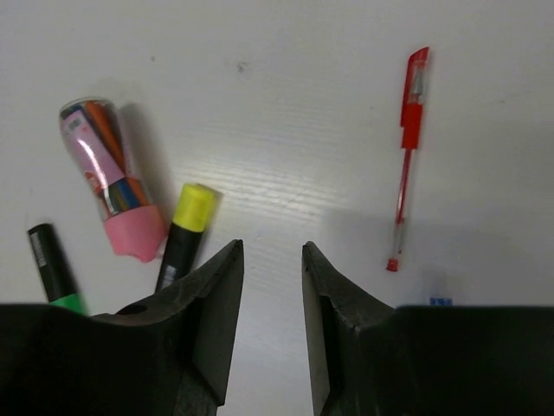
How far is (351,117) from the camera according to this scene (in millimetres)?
239

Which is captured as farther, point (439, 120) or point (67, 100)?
point (67, 100)

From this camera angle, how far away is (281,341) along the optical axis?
10.32 inches

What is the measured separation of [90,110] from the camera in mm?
253

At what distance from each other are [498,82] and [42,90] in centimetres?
38.0

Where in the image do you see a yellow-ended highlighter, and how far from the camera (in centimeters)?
[186,230], 26.4 centimeters

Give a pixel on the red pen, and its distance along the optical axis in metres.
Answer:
(407,156), 0.228 metres

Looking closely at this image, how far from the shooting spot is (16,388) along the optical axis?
0.105 feet

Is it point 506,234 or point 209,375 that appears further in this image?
point 506,234

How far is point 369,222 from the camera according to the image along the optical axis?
0.24m

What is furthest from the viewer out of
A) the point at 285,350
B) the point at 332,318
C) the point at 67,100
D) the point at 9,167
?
the point at 9,167

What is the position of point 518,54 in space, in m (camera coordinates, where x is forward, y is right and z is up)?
(0.209, 0.145, 0.094)

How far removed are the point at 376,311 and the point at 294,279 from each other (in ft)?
0.61

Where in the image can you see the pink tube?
(112, 173)

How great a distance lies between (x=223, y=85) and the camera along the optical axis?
265 millimetres

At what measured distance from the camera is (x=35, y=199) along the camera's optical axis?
0.33 metres

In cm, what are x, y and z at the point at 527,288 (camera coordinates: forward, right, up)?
(21.3, 15.4, -5.2)

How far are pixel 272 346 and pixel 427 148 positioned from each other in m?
0.18

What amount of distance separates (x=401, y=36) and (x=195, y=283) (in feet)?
0.71

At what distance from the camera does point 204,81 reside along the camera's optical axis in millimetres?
270

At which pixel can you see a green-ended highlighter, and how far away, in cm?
[54, 269], 31.0 cm
